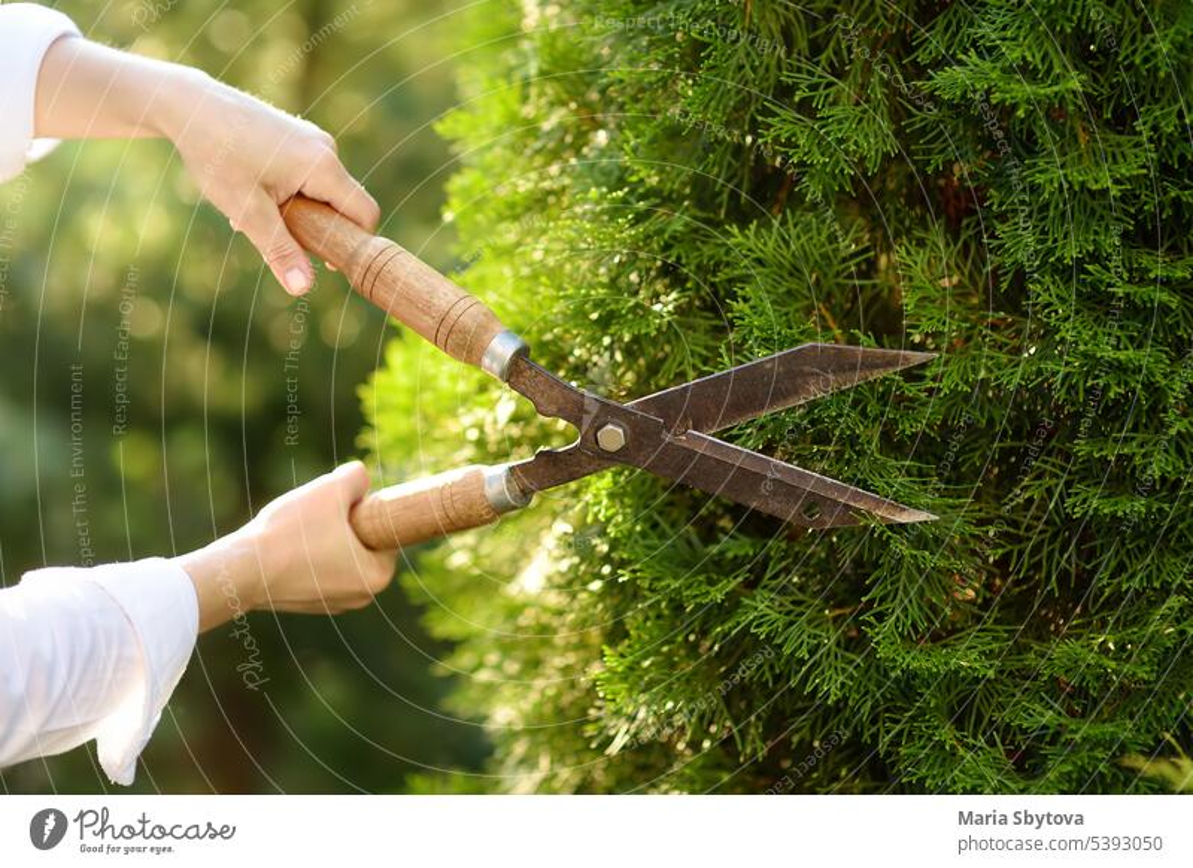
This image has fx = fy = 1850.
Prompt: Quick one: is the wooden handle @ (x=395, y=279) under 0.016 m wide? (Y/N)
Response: N

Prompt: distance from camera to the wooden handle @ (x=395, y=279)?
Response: 1.19 m

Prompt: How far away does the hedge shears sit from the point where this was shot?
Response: 1.22 m

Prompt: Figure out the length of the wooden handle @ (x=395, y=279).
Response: 0.16 m

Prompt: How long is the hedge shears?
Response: 0.46 m

